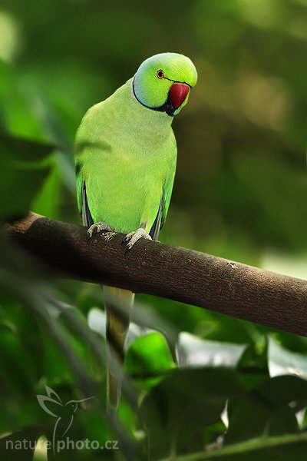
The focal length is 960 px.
**Planning a pinch grasp on the green parrot: how wide is it?**
9.8 cm

**What's the overall length of the green parrot?**
36.0 cm

**I'd like the distance from the camera to the green parrot.**
100.3 cm

